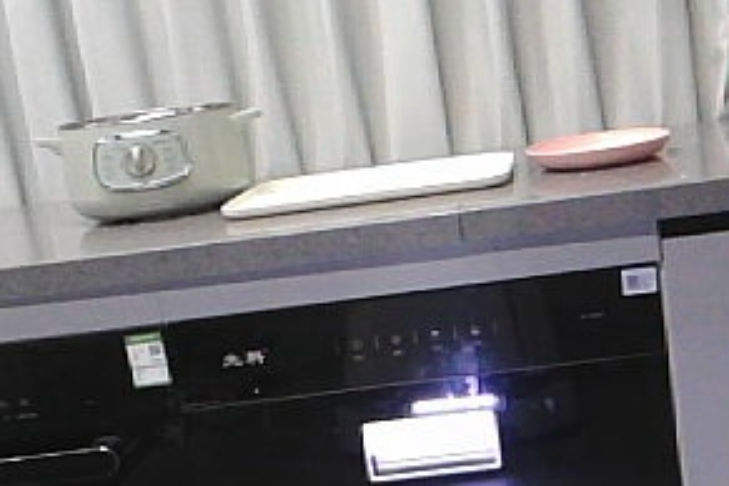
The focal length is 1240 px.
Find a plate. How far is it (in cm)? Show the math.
Location: (602, 149)
Edge pixels: (535, 157), (664, 141)
Apparent span = sqrt((664 - 535)^2 + (157 - 141)^2) = 130 px
True span: about 17.1 cm
Distance = focal length * true span / apparent span = 1240 * 17.1 / 130 = 163.1 cm
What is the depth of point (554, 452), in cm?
151.4
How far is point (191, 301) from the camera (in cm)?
146.9
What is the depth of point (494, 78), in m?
2.02
